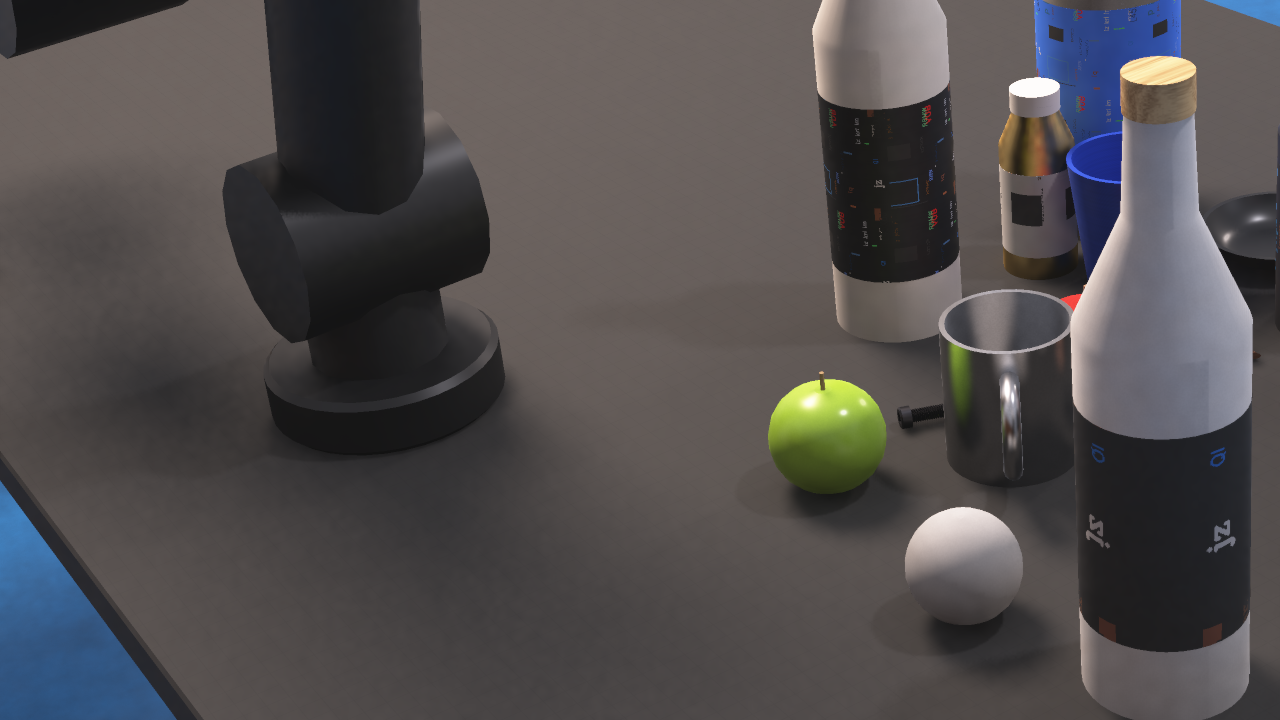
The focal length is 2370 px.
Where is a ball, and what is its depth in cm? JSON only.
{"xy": [963, 566], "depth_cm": 111.5}
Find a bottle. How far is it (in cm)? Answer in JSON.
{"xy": [1162, 430], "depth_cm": 99.2}
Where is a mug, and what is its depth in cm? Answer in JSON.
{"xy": [1008, 390], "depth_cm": 120.1}
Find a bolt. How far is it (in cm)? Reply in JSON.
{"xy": [918, 414], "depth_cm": 131.2}
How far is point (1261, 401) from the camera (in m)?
1.30
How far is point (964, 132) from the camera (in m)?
1.66
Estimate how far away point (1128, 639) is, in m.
1.05
